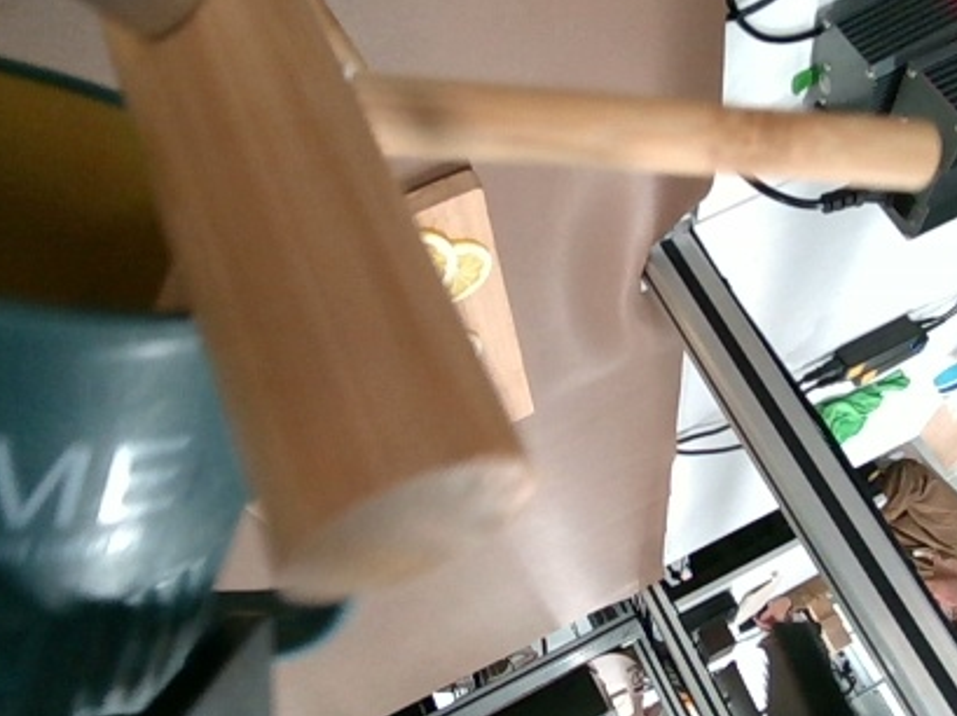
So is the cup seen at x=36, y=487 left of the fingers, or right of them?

Left, no doubt.

